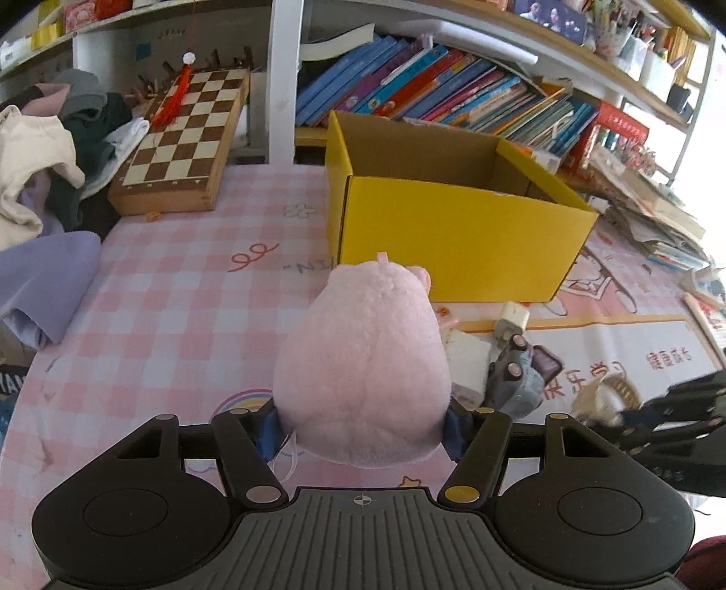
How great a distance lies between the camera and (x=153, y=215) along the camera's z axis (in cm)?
35.3

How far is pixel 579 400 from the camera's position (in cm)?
21.5

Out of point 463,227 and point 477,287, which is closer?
point 463,227

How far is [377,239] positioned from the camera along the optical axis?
0.821 feet

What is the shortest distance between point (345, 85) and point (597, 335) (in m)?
0.543

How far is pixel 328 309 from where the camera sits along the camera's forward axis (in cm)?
12.4

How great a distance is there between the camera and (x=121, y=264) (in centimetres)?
29.3

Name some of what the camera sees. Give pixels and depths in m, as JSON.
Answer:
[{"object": "chessboard", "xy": [186, 135], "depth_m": 0.360}, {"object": "pink plush toy", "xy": [363, 367], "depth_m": 0.110}, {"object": "white block", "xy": [469, 361], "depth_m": 0.232}, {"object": "small white charger", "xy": [512, 318], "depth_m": 0.273}, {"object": "yellow cardboard box", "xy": [454, 236], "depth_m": 0.256}, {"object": "grey-blue toy car", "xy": [515, 384], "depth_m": 0.206}]

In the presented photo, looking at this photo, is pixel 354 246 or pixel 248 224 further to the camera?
pixel 248 224

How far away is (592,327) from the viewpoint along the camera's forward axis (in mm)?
322

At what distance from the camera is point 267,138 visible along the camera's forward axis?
478 millimetres

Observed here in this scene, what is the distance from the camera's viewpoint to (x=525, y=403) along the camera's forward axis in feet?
0.679

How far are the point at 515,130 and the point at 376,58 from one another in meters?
0.312

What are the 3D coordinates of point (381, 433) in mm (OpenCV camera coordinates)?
(6, 40, 108)

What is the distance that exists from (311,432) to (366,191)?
0.165 metres

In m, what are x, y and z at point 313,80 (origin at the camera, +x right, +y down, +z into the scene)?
(-0.089, -0.406, 0.486)

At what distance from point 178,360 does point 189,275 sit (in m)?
0.102

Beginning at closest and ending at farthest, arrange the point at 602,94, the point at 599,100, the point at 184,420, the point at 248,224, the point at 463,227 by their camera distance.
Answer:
the point at 184,420, the point at 463,227, the point at 248,224, the point at 599,100, the point at 602,94
